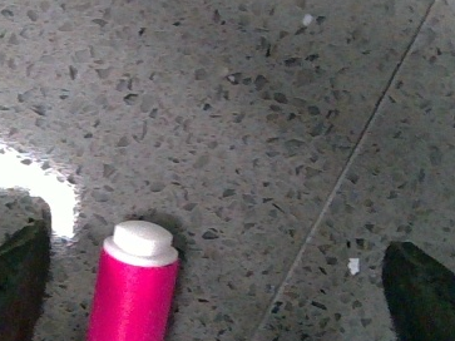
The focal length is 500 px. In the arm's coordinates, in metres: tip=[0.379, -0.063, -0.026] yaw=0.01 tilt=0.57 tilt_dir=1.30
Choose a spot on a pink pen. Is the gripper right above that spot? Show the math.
Pink pen: pixel (127, 337)
Where the gripper would land: (206, 248)
Offset right in the picture ≈ -0.018 m
Offset up in the picture ≈ -0.015 m
Picture right, in the arm's axes = (cos(yaw), sin(yaw)) = (cos(0.01), sin(0.01)) = (1.000, 0.010)
Picture up, in the arm's axes = (-sin(yaw), cos(yaw)) = (-0.010, 1.000)
Move = offset right × picture right + offset up × picture up = -0.018 × (1.000, 0.010) + (-0.015) × (-0.010, 1.000) = (-0.018, -0.015) m
Target = tip + move = (0.379, -0.063) + (-0.018, -0.015) = (0.361, -0.078) m
Distance to move = √((-0.018)² + (-0.015)²) = 0.023 m
Lined up (within 0.02 m)? 0.023 ≥ 0.02, so no
